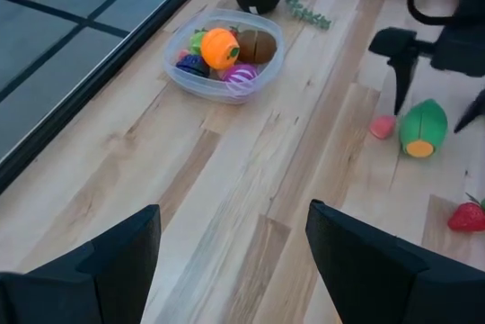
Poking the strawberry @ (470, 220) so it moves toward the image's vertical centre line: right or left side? Right.
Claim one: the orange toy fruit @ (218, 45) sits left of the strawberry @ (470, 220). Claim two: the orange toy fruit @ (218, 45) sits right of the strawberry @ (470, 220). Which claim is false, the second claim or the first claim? The second claim.
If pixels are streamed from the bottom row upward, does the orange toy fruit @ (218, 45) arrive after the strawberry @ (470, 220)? Yes.
